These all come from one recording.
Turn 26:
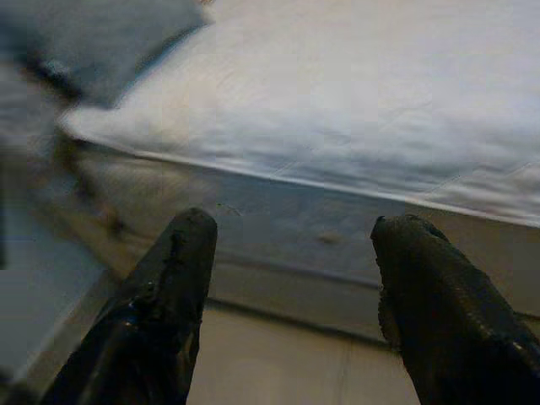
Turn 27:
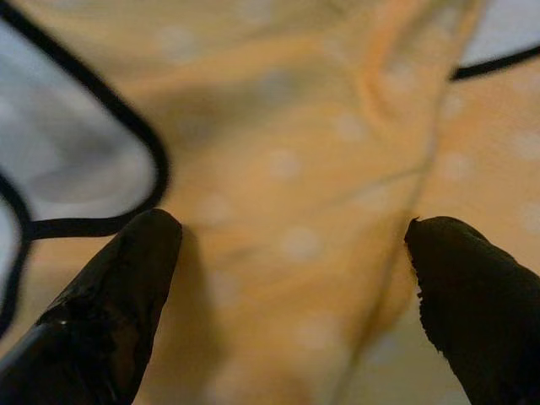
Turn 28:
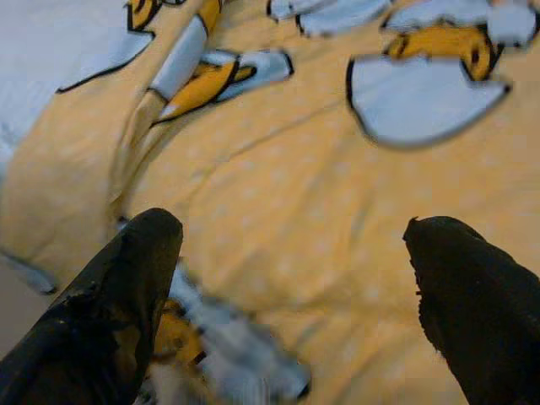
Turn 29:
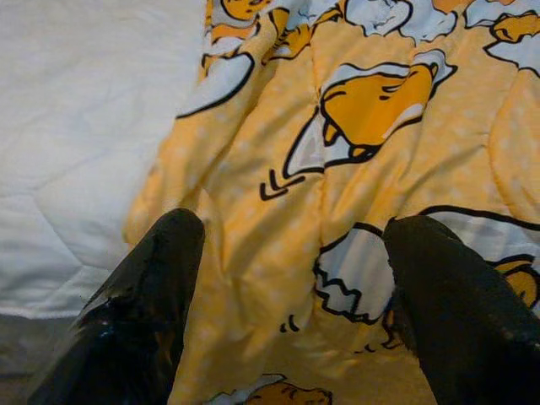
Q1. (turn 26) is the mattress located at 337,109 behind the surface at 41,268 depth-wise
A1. Nope

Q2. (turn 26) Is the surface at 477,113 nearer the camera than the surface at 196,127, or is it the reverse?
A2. The surface at 477,113

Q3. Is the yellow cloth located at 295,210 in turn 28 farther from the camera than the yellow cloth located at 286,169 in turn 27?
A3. Yep

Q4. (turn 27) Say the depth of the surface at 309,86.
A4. About 11.8 centimeters

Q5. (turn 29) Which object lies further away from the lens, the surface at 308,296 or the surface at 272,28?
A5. The surface at 272,28

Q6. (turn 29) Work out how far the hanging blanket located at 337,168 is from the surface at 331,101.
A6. About 8.5 centimeters

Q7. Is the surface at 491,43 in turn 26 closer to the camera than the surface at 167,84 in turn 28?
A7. Nope

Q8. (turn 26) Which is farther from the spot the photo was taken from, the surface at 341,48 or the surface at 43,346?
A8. The surface at 43,346

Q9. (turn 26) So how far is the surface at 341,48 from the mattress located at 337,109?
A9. About 18.5 centimeters

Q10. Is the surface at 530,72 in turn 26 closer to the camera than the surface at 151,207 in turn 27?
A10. Nope

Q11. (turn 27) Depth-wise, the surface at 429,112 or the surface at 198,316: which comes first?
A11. The surface at 198,316

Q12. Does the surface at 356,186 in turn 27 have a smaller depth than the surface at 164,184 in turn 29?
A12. Yep

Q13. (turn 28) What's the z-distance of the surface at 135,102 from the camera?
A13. About 28.5 centimeters

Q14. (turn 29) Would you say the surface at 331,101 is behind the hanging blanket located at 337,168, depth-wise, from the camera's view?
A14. Yep

